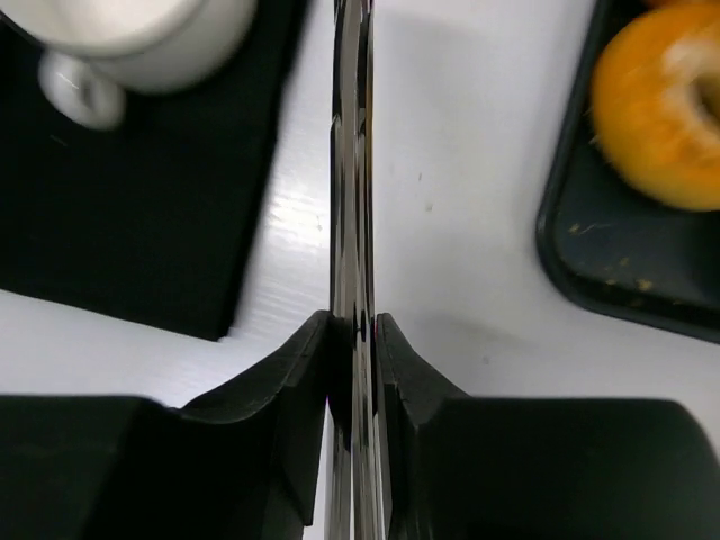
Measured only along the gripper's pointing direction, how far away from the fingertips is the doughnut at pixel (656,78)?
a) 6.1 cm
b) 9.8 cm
b
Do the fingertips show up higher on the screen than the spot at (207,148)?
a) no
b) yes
a
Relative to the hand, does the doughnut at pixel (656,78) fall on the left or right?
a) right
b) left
a
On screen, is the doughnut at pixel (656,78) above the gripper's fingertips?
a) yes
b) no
a
